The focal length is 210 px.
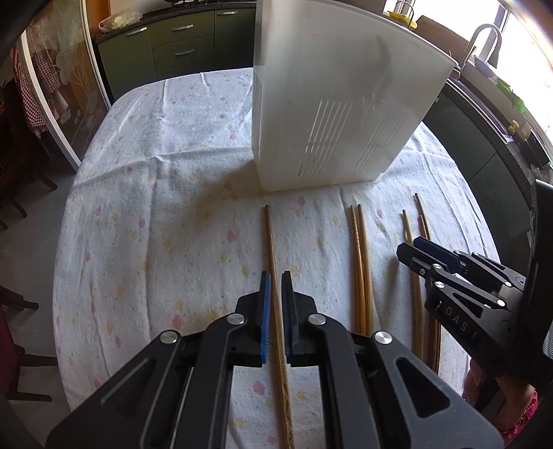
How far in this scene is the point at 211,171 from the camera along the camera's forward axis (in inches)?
7.64

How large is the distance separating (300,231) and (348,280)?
0.057m

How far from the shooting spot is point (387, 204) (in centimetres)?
20.3

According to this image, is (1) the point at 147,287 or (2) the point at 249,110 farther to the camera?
(2) the point at 249,110

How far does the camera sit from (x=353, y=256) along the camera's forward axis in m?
0.171

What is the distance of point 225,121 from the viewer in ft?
0.760

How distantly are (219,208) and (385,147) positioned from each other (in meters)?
0.155

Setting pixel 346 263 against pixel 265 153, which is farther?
pixel 346 263

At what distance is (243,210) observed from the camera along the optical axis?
178 millimetres

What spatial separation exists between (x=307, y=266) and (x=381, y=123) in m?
0.125

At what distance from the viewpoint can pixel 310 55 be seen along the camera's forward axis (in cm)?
7.9

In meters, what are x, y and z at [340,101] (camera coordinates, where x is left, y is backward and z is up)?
(-0.040, -0.110, 0.077)

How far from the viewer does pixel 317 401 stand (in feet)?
0.376

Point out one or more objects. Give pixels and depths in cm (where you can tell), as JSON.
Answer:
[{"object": "faucet", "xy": [494, 56]}, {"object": "single chopstick", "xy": [271, 248], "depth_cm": 16.6}, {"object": "tall white slotted utensil holder", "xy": [331, 103], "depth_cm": 11.1}, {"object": "flowered tablecloth", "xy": [156, 207], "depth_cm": 17.1}]

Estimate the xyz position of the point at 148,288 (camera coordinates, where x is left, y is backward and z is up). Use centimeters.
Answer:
(9.8, -13.9, -4.8)

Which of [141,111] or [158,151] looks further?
[141,111]

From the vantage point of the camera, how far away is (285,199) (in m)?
0.187

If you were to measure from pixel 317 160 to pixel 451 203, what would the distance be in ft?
0.736
